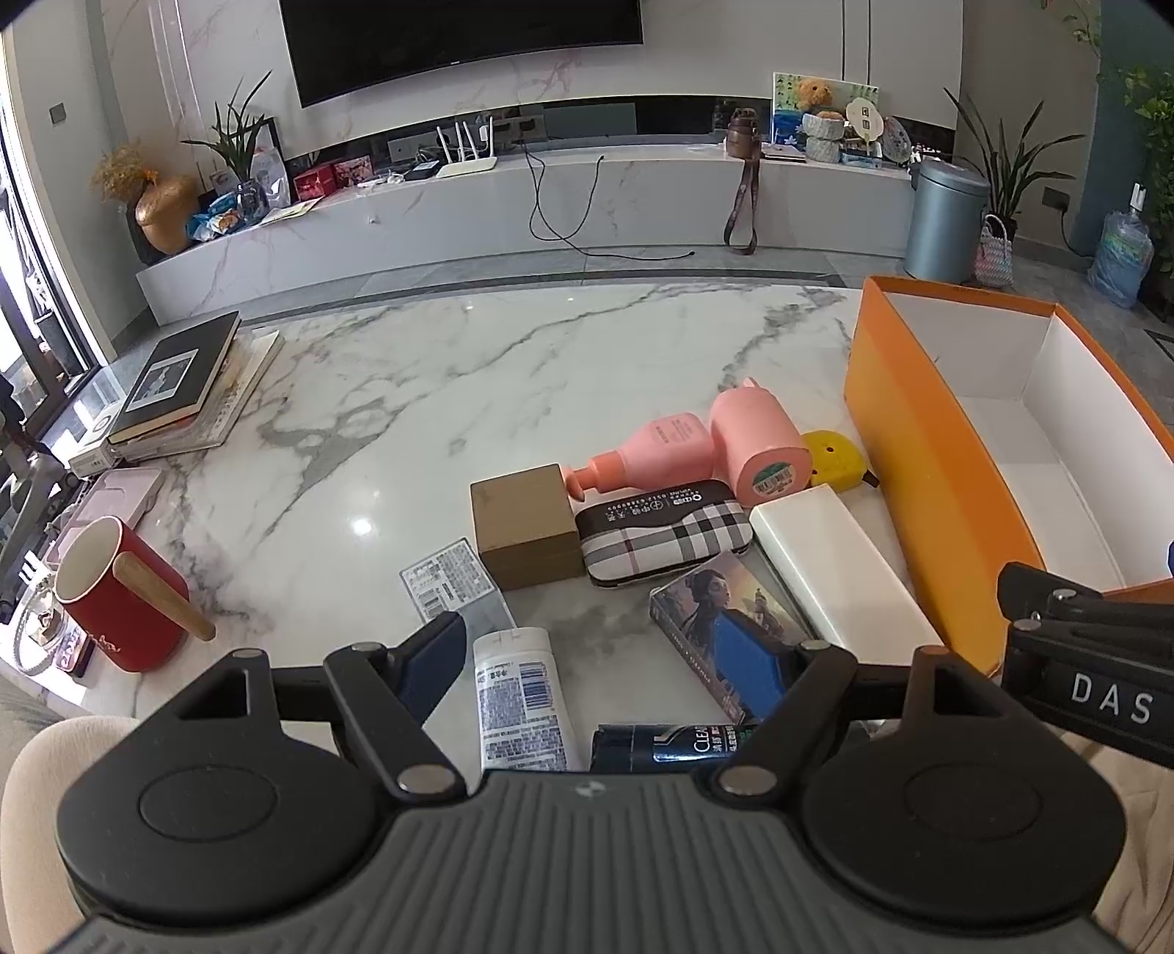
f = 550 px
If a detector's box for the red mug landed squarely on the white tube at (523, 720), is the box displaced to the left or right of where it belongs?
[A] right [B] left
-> [A]
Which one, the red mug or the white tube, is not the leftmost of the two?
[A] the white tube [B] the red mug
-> [A]
